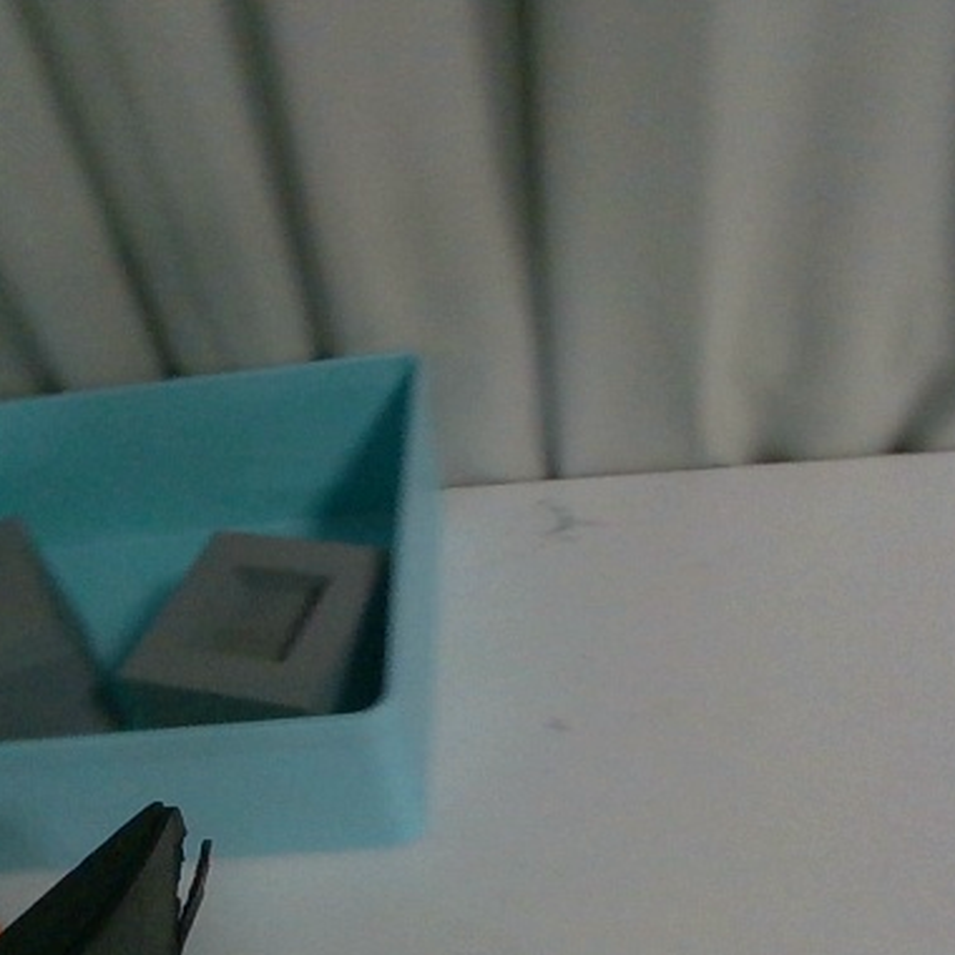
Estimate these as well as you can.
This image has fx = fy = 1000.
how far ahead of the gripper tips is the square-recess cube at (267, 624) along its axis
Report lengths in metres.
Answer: 0.277
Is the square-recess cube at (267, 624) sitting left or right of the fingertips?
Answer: left
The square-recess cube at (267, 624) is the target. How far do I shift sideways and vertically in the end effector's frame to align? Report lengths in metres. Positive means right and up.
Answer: (-0.092, -0.152)
